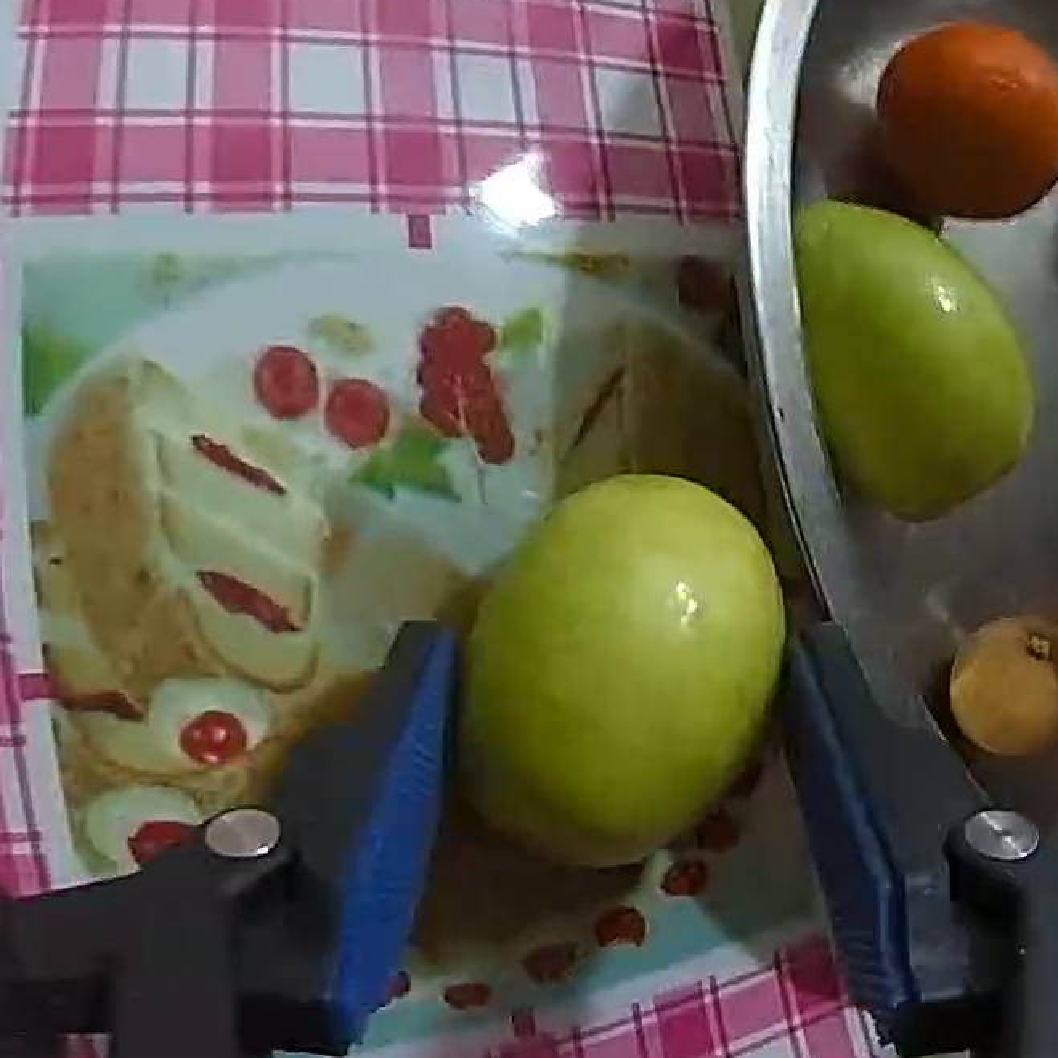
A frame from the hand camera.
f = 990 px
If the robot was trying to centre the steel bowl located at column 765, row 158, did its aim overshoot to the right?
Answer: No.
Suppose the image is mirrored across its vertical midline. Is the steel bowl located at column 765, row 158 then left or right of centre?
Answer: Left.
